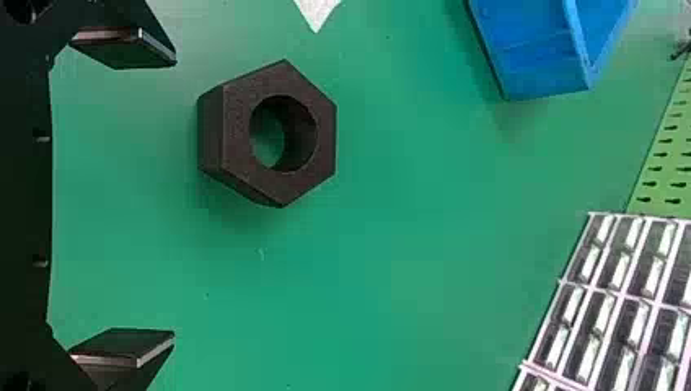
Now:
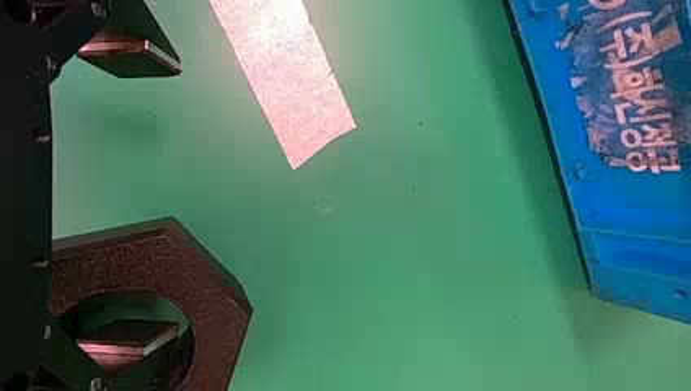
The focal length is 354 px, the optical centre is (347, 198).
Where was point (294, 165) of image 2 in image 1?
[314, 29]
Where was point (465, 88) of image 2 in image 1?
out of view
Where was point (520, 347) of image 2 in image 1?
[470, 141]
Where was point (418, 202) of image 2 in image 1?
[392, 48]
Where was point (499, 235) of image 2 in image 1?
[443, 66]
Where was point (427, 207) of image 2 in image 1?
[398, 51]
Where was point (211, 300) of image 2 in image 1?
[317, 99]
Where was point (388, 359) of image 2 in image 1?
[398, 156]
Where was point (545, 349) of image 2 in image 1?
[484, 141]
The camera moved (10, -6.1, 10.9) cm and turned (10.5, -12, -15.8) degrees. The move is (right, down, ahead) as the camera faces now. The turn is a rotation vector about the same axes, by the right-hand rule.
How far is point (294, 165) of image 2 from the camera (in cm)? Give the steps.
In image 1: (314, 29)
Lens distortion: small
Without the rotation = (314, 29) rotated by (-10.5, 12, 15.8) degrees = (424, 108)
Shift in x = 424 − 294 = 130 px
Pixels from centre = 424 − 347 = 77 px
Depth = (focal length × move right − pixels from centre × move ahead) ÷ shift = (354 × 10 − 77 × 10.9) ÷ 130 = (3540 − 839.3) ÷ 130 = 2700.7 ÷ 130 = 20.8 cm
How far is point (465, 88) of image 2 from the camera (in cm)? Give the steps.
In image 1: out of view, so can't triangulate
Estimated depth ≈ 25.3 cm
